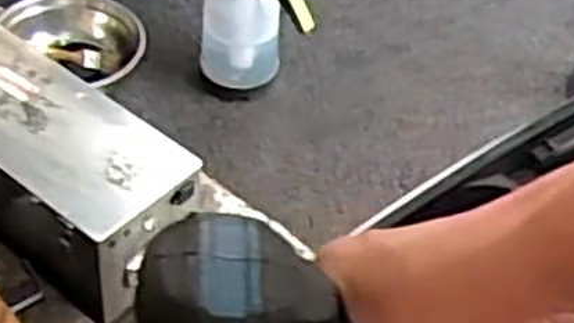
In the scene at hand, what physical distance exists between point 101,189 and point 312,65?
53.7 centimetres

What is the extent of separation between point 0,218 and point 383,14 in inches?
30.48

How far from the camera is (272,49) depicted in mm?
1550

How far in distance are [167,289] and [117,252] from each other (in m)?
0.921

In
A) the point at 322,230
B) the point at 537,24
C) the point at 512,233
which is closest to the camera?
the point at 512,233

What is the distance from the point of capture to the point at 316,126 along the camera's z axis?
155.8 centimetres

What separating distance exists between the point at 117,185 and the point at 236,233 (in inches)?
35.37

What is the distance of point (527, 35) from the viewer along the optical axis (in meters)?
1.756

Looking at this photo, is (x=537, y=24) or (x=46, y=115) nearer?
(x=46, y=115)

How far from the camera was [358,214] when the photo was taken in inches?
57.80

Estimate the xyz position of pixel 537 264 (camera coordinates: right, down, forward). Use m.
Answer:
(0.079, 0.032, 0.313)

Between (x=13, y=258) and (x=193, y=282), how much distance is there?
3.371ft

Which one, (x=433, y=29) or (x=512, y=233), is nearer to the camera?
(x=512, y=233)

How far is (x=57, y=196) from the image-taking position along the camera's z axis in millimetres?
1196

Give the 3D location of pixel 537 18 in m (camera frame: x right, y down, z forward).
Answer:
(0.452, -0.258, 1.794)

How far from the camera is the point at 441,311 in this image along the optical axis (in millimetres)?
322

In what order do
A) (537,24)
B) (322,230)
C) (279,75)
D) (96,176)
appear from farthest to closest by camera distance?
(537,24), (279,75), (322,230), (96,176)

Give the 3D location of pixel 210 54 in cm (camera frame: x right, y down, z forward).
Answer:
(-12.1, -16.7, 154.8)

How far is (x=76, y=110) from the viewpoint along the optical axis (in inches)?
51.12

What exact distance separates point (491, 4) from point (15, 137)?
0.937 metres

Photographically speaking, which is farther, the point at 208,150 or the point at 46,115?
the point at 208,150

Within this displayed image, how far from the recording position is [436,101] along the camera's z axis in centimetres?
160.8

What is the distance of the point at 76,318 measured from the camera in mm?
1249
